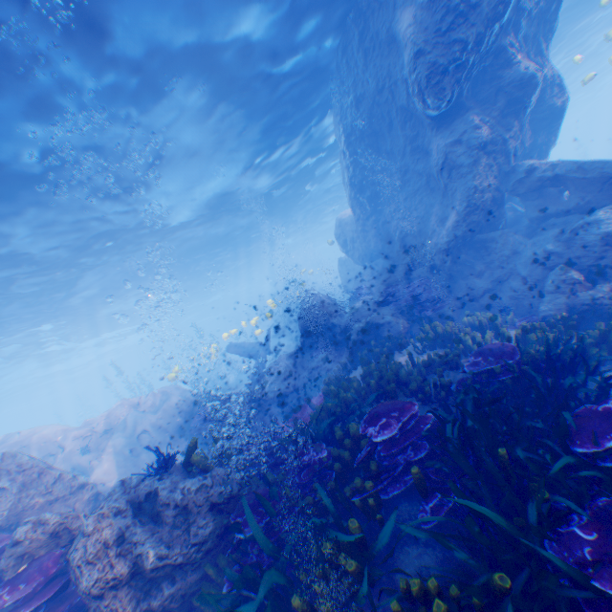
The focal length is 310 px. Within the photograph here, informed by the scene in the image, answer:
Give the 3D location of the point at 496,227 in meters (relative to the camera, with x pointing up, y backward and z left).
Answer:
(2.93, -11.37, -7.09)

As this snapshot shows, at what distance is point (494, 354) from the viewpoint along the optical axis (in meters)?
6.03

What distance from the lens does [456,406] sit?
453 cm

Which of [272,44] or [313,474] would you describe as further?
[272,44]

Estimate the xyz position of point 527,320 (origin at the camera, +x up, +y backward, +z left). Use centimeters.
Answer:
(-44, -898, -650)

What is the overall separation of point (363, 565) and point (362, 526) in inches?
16.5

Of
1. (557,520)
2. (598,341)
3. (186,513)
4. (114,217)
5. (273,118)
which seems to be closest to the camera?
(557,520)

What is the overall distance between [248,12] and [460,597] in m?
13.0

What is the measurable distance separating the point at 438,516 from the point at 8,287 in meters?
22.3

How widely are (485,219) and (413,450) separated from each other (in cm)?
957

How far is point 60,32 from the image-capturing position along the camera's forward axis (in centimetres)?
702

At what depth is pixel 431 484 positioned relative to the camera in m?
4.45

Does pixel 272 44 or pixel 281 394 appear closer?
pixel 272 44

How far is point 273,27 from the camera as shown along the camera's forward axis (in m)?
9.58

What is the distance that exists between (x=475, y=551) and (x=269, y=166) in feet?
62.1

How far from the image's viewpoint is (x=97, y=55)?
7.87 m

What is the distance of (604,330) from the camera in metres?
6.93

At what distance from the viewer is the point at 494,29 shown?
8773 millimetres

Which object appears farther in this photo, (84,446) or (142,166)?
(84,446)

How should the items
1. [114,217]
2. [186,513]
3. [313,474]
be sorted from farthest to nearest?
[114,217] > [313,474] > [186,513]

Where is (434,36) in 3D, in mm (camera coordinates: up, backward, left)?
(7601, -8641, -3632)

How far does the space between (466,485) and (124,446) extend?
14.0 m

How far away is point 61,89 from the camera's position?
8.23 metres
